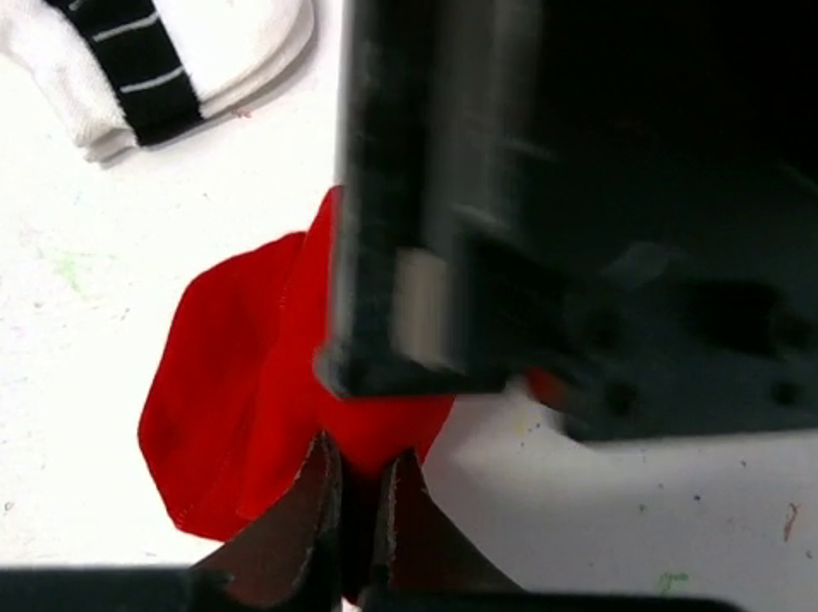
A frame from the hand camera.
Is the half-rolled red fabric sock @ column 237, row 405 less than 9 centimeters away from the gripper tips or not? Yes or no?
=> Yes
